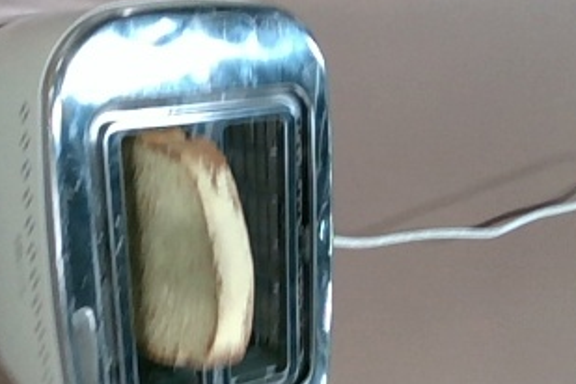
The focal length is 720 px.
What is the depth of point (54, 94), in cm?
30.0
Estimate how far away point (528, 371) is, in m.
0.790
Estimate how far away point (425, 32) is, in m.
0.628
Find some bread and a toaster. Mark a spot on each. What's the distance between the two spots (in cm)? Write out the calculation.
Bread: pixel (192, 256), depth ≈ 30.7 cm
Toaster: pixel (64, 86), depth ≈ 30.0 cm
Offset in the image plane ≈ 8.9 cm
Depth offset = 30.7 - 30.0 = 0.7 cm
Distance = √(offset in the image plane² + depth offset²) = √(8.9² + 0.7²) = 8.9 cm
